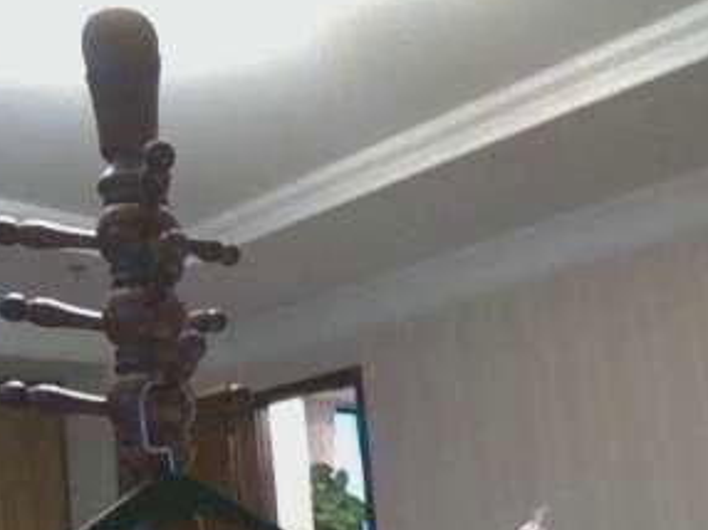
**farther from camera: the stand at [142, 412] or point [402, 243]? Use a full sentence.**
Of the stand at [142, 412] and point [402, 243], the more distant from the viewpoint is point [402, 243].

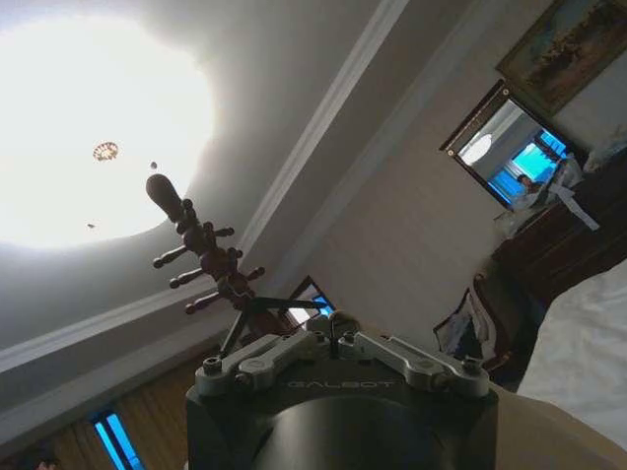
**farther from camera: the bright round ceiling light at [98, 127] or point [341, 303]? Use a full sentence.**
Of the bright round ceiling light at [98, 127] and point [341, 303], the more distant from the viewpoint is point [341, 303].

